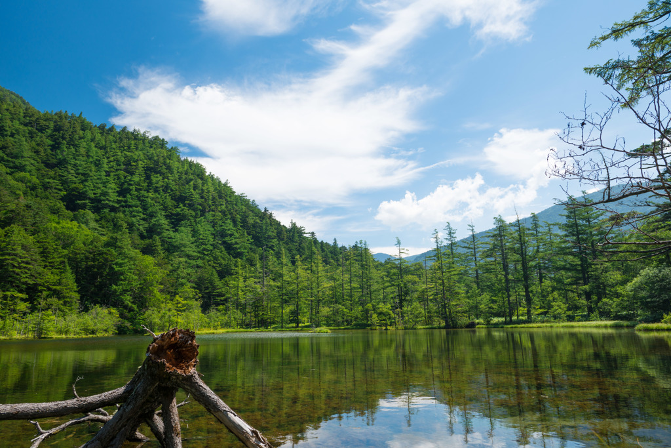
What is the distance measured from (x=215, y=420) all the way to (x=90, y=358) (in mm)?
15511

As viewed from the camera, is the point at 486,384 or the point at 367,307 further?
the point at 367,307

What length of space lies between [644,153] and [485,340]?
24.8 metres

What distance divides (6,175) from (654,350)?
289ft

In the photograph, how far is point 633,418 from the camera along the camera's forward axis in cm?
676

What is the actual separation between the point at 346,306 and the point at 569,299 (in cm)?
3529

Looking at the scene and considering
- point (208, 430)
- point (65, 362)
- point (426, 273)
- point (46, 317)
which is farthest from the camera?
point (426, 273)

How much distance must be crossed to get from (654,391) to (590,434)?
4.55 meters

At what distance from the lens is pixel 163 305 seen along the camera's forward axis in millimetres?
52688

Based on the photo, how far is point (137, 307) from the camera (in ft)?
171

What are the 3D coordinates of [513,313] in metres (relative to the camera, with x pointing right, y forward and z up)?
(27.61, 52.69, -13.93)

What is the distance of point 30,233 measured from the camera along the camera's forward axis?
4859 centimetres

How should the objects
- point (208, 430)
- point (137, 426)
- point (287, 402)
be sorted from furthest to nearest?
point (287, 402)
point (208, 430)
point (137, 426)

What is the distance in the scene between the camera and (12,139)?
243ft

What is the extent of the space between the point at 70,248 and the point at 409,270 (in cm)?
5585

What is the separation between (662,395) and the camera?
8.27 meters

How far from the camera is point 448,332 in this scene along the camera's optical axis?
3903 cm

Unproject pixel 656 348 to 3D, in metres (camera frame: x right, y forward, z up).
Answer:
(15.56, 16.44, -6.03)

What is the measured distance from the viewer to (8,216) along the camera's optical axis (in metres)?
46.8

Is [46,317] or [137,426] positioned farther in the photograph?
[46,317]

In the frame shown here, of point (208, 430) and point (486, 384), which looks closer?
point (208, 430)

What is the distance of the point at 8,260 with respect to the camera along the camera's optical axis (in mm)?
39625

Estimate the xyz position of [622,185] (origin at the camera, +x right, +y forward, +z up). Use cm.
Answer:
(468, 554, 63)
